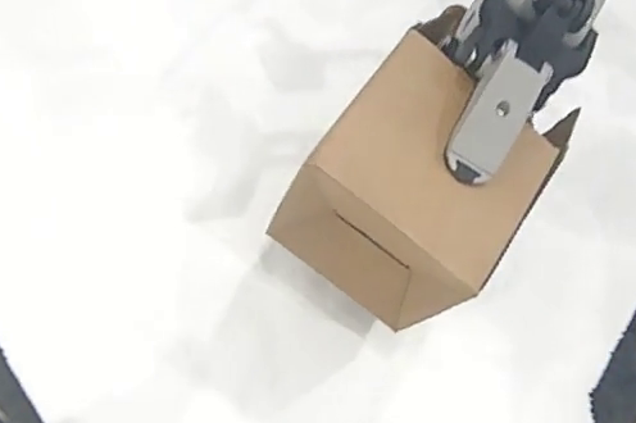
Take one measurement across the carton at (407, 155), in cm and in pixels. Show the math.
Real size ≈ 8.3 cm
Opposite edges: (346, 108), (513, 236)
Size in the image = √((513 - 346)² + (236 - 108)²) = 210 px
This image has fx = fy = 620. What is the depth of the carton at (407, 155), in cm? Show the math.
Distance = focal length · real size / size in the image = 620 · 8.3 / 210 = 24.5 cm
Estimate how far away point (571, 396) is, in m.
0.348
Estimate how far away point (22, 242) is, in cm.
27.4
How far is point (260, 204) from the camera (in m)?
0.326
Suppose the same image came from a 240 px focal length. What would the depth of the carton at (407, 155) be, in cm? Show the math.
Distance = focal length · real size / size in the image = 240 · 8.3 / 210 = 9.5 cm
